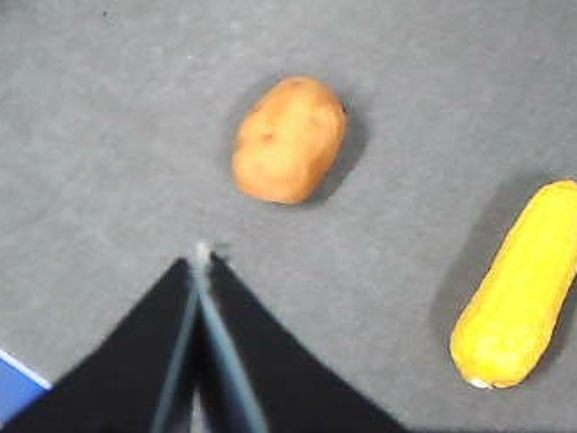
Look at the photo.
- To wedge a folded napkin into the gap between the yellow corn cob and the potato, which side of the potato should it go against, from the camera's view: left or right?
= right
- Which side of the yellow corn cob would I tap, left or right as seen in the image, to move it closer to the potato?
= right
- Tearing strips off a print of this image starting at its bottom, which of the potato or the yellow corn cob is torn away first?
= the yellow corn cob
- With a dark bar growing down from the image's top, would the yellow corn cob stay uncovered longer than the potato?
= yes
